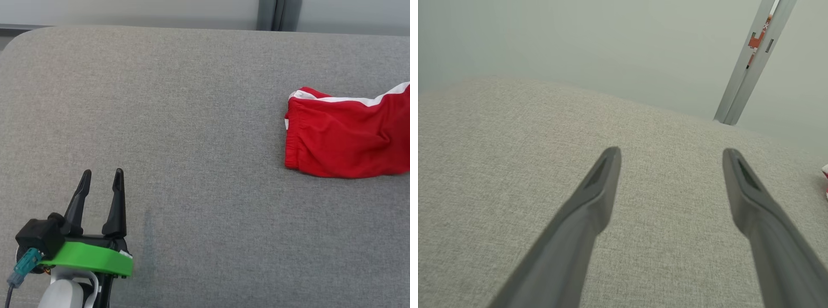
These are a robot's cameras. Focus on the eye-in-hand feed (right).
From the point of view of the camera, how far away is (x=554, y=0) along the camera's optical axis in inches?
25.42

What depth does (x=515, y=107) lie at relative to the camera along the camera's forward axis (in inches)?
14.04

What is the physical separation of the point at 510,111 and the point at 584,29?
0.425 metres

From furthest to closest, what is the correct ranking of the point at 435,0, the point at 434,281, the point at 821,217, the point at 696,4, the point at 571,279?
the point at 435,0
the point at 696,4
the point at 821,217
the point at 434,281
the point at 571,279

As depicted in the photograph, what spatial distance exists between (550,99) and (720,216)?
0.287m

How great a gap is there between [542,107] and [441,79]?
65.7cm

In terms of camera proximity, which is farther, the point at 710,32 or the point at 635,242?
the point at 710,32

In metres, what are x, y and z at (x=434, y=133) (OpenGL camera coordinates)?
(-0.197, 0.022, -0.295)

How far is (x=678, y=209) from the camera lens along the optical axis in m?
0.246

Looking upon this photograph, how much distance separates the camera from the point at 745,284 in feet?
0.642

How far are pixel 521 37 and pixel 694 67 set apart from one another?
0.476m

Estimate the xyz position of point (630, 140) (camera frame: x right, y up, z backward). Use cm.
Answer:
(1.0, 1.7, -32.7)

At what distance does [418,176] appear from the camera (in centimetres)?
24.4

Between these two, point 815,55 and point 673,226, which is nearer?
point 673,226

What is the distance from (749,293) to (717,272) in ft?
0.094

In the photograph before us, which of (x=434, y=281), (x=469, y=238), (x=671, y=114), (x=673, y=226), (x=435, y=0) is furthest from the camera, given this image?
(x=435, y=0)

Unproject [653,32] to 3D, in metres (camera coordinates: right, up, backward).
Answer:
(0.078, 0.315, -0.641)

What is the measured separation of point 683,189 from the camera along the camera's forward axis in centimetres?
26.9

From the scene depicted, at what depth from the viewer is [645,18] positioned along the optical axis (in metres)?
0.626

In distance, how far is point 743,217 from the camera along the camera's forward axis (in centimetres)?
7.8

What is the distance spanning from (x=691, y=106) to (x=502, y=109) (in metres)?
0.534

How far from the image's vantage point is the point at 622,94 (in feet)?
2.475

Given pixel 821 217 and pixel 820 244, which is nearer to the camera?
pixel 820 244
